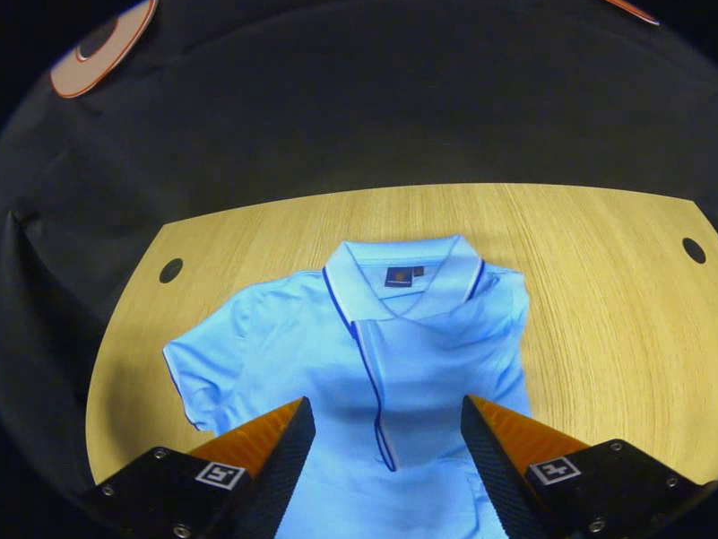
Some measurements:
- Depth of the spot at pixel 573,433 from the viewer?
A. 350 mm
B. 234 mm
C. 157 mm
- C. 157 mm
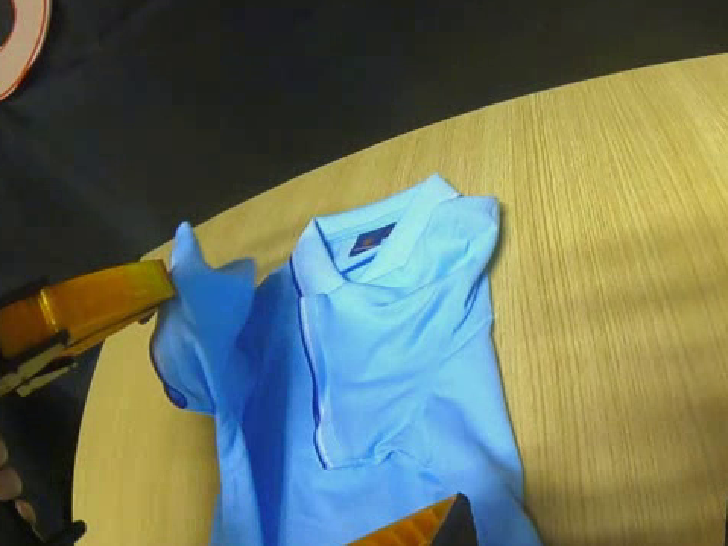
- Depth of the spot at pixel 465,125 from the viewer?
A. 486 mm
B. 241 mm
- A. 486 mm
